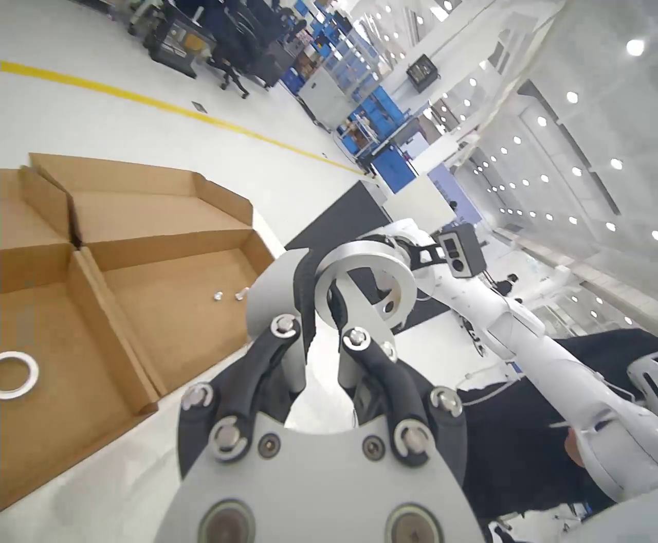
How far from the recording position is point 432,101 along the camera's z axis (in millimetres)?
5179

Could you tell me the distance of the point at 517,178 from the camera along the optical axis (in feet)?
20.080

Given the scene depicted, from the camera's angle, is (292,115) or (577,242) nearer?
(292,115)

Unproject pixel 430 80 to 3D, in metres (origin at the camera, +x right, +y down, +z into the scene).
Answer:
(2.307, -4.095, 4.950)

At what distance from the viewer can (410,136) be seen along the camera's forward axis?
606.7 cm

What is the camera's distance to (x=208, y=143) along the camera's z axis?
2.068m

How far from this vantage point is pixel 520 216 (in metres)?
6.403

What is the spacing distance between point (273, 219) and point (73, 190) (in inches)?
73.11

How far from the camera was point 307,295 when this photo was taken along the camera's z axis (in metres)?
0.119

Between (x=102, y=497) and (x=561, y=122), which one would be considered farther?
(x=561, y=122)

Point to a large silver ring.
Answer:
[366, 288]

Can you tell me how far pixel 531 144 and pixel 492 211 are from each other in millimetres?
1800

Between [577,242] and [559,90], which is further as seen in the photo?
[577,242]

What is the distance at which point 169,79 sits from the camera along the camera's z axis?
2.122m

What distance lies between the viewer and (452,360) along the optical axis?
3898mm

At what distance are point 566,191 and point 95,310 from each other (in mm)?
8557

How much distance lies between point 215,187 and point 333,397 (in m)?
0.569

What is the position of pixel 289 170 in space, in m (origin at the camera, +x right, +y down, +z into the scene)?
(-0.400, -1.315, 3.076)
